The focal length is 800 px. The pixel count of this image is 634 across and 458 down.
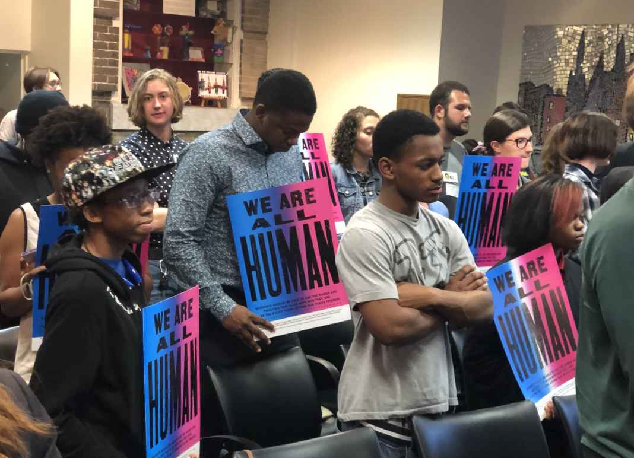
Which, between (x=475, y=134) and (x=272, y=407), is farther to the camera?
(x=475, y=134)

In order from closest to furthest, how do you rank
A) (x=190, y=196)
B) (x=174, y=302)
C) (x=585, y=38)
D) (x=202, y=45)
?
(x=174, y=302) < (x=190, y=196) < (x=585, y=38) < (x=202, y=45)

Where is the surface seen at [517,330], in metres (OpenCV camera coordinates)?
(0.66, 0.34, 2.62)

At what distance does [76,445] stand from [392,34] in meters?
7.63

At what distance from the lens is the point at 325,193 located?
102 inches

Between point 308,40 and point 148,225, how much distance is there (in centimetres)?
800

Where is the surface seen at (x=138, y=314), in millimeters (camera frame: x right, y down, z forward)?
(-435, 208, 1938)

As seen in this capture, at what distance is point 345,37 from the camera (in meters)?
9.22

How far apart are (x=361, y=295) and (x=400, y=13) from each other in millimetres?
7147

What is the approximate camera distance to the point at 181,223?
2494 millimetres

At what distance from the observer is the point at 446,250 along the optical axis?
7.30ft

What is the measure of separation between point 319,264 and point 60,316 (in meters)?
1.03

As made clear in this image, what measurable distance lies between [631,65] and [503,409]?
3.42ft

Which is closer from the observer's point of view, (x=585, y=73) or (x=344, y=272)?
(x=344, y=272)

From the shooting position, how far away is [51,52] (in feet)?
27.5

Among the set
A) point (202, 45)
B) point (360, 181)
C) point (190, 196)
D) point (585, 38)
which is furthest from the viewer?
point (202, 45)

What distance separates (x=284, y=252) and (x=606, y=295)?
3.98ft

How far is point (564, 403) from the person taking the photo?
248 cm

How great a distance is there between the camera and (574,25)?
8.41m

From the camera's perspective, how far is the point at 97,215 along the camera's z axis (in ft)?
6.30

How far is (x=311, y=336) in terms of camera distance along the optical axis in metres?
3.44

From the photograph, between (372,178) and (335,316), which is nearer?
(335,316)

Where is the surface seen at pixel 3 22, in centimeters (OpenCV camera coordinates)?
(-331, -218, 840)
